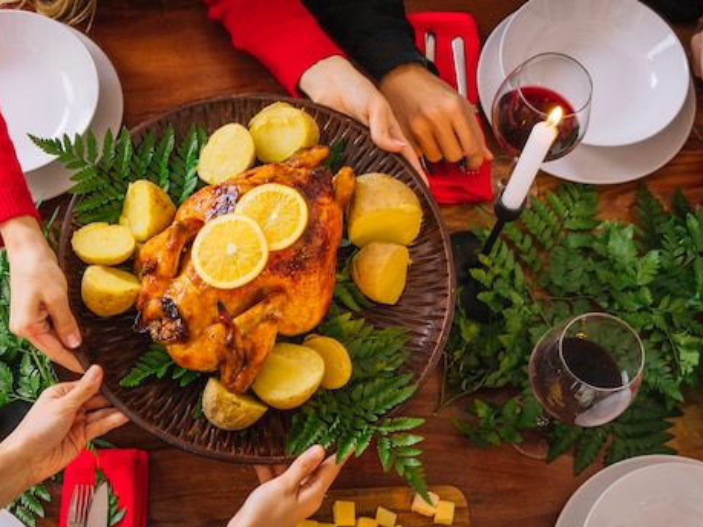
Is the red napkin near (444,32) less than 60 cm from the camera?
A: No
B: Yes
A
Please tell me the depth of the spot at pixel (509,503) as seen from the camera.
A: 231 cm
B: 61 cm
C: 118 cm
C
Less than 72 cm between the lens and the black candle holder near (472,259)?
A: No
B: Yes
A
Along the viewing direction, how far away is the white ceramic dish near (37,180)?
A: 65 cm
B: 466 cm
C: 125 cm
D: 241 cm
C
